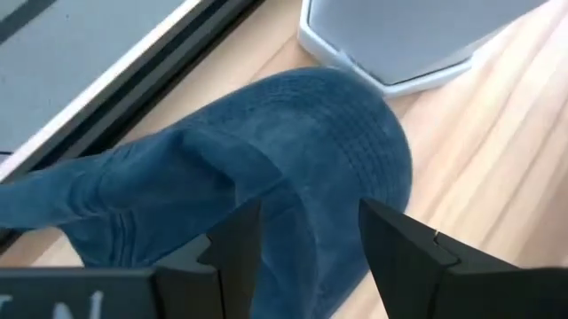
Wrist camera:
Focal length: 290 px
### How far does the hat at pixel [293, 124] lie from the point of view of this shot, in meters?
0.134 m

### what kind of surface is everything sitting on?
light wood-grain surface

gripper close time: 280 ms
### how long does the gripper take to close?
The gripper takes 280 ms to close.

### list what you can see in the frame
blue cap, grey angular object, grey panel with dark edge, black gripper fingers

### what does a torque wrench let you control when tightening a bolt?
the amount of torque applied

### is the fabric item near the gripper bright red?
No, the fabric item is dark blue.

